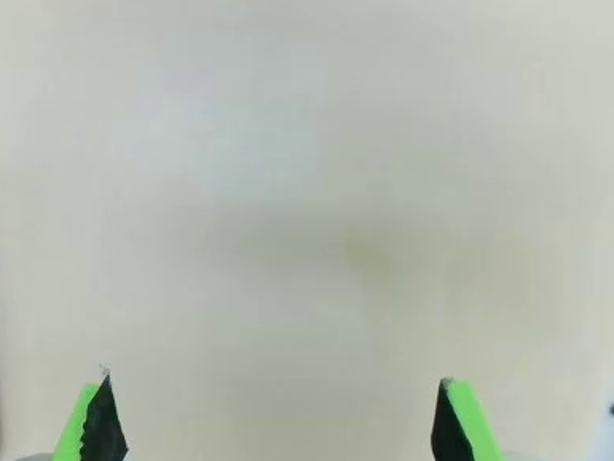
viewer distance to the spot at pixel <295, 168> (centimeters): 32.2
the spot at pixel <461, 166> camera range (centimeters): 32.0
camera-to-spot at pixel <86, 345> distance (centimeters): 35.0
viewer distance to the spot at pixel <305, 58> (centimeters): 30.9
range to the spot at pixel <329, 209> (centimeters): 32.7
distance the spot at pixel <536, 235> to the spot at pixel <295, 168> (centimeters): 14.9
